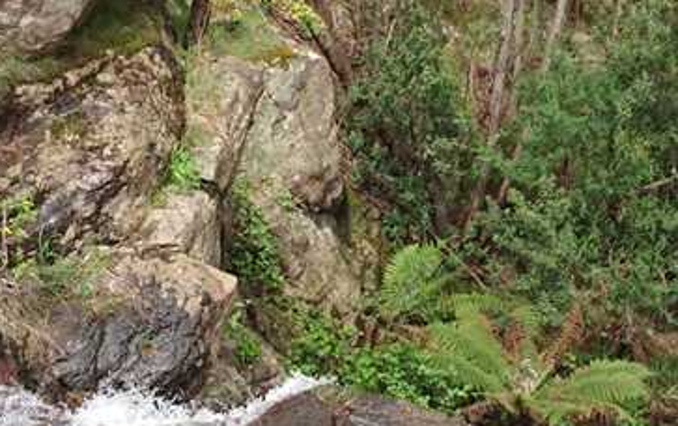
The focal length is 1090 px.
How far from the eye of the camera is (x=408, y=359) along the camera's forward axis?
8346 mm

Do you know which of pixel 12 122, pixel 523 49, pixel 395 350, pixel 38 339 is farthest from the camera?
pixel 523 49

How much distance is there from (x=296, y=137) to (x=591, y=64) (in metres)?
3.05

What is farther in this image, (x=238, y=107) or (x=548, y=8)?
(x=548, y=8)

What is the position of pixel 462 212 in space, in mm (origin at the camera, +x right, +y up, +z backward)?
(1155, 10, -10311)

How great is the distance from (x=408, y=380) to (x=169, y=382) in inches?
103

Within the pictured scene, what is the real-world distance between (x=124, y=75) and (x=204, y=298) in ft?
6.45

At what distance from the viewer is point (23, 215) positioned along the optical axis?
656 centimetres

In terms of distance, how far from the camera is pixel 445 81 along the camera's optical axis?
9956 mm

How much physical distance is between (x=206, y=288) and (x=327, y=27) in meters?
4.33

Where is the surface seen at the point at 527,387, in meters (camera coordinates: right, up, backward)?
(1.36, -1.26, -7.93)

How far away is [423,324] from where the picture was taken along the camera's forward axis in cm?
909

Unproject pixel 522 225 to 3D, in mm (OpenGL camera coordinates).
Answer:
(1587, -105, -9549)

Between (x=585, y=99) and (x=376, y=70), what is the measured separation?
1.91 m

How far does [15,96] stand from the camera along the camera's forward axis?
7.17 m

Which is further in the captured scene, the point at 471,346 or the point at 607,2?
the point at 607,2

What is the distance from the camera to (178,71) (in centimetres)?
815

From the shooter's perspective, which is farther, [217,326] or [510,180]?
[510,180]

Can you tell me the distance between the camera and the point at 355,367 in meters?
8.24

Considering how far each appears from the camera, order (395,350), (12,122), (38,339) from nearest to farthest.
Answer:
(38,339), (12,122), (395,350)

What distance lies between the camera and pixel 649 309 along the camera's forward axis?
903 cm

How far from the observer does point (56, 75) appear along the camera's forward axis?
24.1 feet

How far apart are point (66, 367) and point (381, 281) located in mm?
4091
